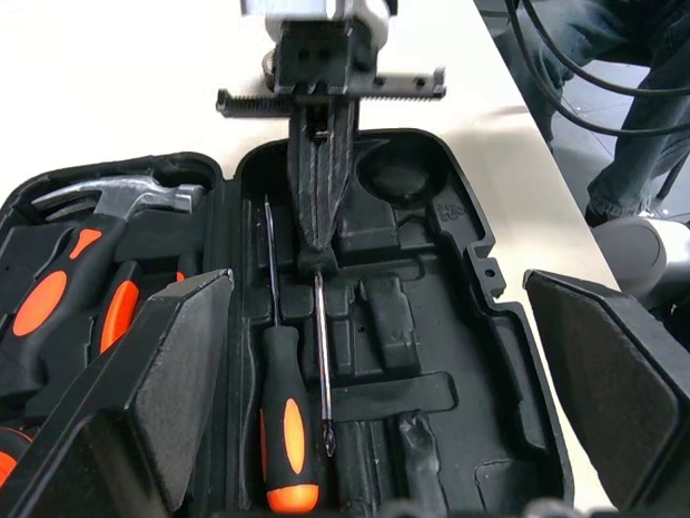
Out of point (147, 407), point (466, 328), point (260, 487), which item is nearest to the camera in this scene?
point (147, 407)

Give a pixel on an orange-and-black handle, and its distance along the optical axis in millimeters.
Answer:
(284, 422), 186 millimeters

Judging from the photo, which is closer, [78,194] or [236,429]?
[236,429]

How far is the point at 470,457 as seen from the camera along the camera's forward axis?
7.41 inches

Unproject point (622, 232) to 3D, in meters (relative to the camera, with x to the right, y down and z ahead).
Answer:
(0.261, -0.025, 0.408)

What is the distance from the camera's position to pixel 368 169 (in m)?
0.287

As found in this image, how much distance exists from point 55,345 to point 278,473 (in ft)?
0.393

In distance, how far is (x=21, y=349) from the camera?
0.640 feet

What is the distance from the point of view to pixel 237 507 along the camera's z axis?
16.5 cm

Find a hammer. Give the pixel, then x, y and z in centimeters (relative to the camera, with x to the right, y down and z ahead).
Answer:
[115,197], at (-13.6, -3.6, 25.8)

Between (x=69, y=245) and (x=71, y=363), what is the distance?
73mm

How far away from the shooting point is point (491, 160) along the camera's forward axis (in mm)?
327

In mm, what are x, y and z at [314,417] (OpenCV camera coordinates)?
(-14, 72, 197)

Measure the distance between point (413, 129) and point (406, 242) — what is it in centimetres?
8.4

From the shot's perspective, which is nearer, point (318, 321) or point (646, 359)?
point (646, 359)

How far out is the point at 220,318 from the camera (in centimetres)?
9.5

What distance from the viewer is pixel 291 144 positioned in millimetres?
210

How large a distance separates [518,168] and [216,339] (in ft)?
0.944

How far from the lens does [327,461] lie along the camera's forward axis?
18.7 centimetres
